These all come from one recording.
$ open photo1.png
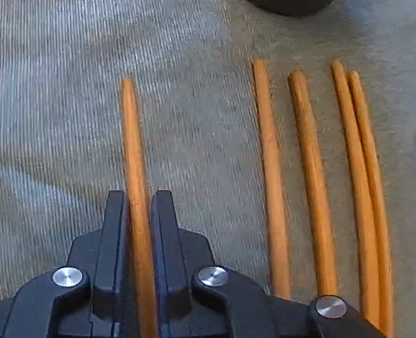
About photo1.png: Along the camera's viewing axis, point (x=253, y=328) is 66 millimetres out.
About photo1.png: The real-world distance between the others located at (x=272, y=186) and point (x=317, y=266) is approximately 37 millimetres.
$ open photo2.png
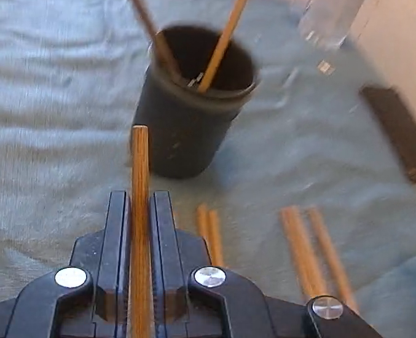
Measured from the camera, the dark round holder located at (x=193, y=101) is 241 millimetres away.
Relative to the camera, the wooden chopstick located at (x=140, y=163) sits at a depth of 133 millimetres.
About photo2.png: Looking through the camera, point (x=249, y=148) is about 362 millimetres away.
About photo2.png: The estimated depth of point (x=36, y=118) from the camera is 298 millimetres.
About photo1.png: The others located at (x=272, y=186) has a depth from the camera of 143 millimetres.
